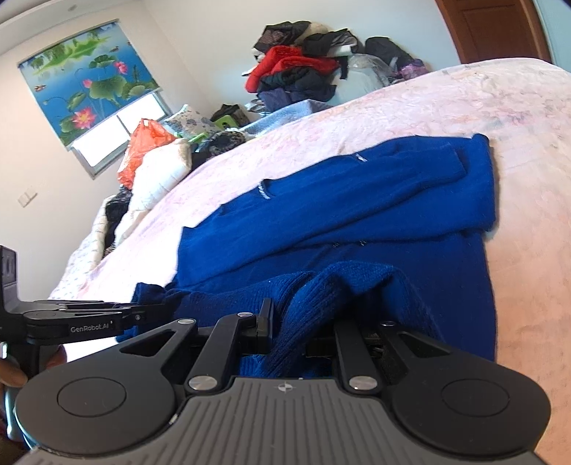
In camera coordinates, the point at (170, 208) has a depth of 77 centimeters.
The point at (170, 208) and the point at (301, 111) are 64 centimeters apart.
The point at (288, 31) lies at a distance from the point at (382, 234) of about 206 centimeters.
From the lens, the point at (392, 133) is about 42 centimeters away.
The distance from the camera to the point at (382, 234) comes out to 25 centimeters.
The estimated depth of the point at (382, 285) from the camera is 10 centimeters.
The range from the camera to the point at (288, 31) is 165 centimeters.
The point at (123, 80) lies at roughly 213 centimeters from the camera.
